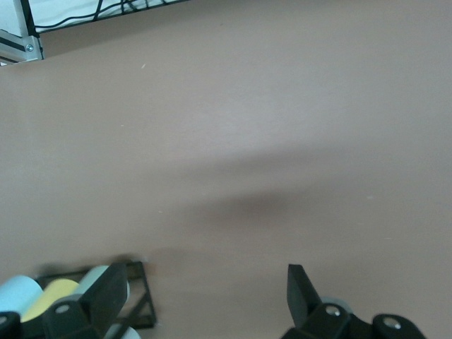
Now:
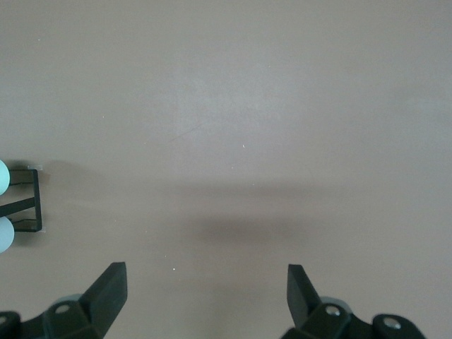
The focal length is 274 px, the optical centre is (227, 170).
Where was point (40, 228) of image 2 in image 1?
[155, 321]
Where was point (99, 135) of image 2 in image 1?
[202, 215]
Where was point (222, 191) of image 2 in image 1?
[351, 251]
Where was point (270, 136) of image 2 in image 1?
[400, 181]
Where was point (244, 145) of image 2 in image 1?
[370, 197]
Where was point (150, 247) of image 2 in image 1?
[277, 325]
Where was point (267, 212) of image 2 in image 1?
[409, 266]
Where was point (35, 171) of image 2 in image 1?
[140, 263]
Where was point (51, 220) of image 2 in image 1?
[165, 312]
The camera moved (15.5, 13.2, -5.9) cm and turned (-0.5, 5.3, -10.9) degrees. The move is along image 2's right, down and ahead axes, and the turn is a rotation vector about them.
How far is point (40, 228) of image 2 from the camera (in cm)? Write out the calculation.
In image 1: (155, 321)
Lens distortion: small
Corrected for the turn = (155, 321) rotated by (0.5, -5.3, 10.9) degrees = (99, 304)
Shift in y = 304 − 228 = 76 px
Pixels from centre = 304 − 170 = 134 px
Depth = (focal length × move down − pixels from centre × move ahead) ÷ shift = (274 × 13.2 − 134 × (-5.9)) ÷ 76 = (3616.8 − (-790.6)) ÷ 76 = 4407.4 ÷ 76 = 58.0 cm
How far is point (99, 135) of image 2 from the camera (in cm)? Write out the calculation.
In image 1: (202, 215)
Lens distortion: small
Corrected for the turn = (202, 215) rotated by (0.5, -5.3, 10.9) degrees = (168, 205)
Shift in y = 205 − 135 = 70 px
Pixels from centre = 205 − 170 = 35 px
Depth = (focal length × move down − pixels from centre × move ahead) ÷ shift = (274 × 13.2 − 35 × (-5.9)) ÷ 70 = (3616.8 − (-206.5)) ÷ 70 = 3823.3 ÷ 70 = 54.6 cm
